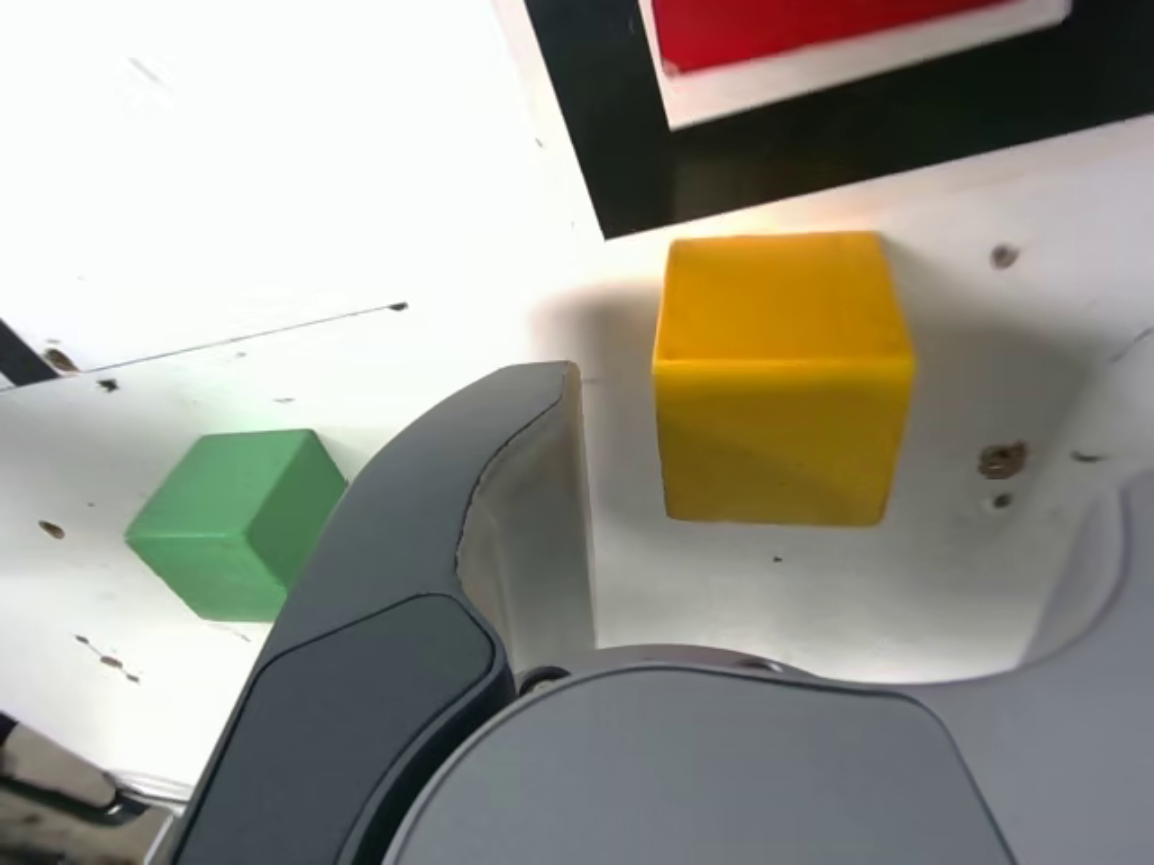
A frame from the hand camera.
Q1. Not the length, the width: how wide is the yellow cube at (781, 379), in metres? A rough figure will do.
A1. Looks like 0.04 metres.

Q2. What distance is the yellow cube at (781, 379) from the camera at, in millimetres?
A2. That's 108 millimetres.

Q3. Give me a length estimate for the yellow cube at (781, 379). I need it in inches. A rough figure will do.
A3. Around 2 inches long.

